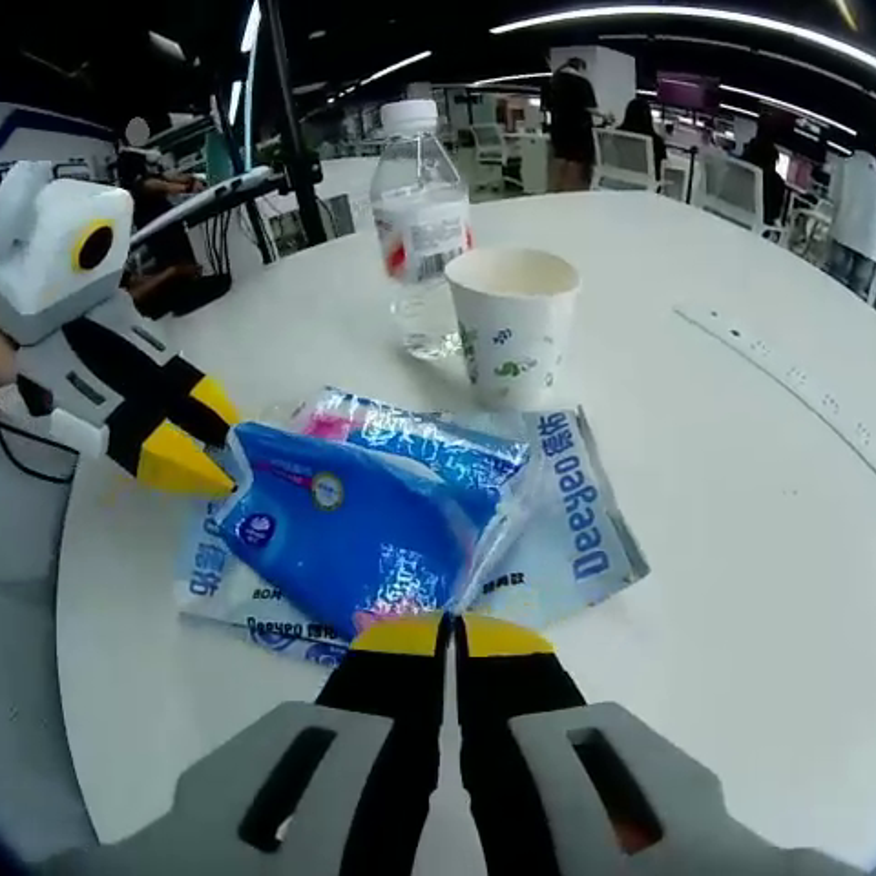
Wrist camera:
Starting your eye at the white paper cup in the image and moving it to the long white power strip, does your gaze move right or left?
right
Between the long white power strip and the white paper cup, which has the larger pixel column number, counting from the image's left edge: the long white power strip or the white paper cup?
the long white power strip
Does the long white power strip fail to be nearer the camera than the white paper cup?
yes
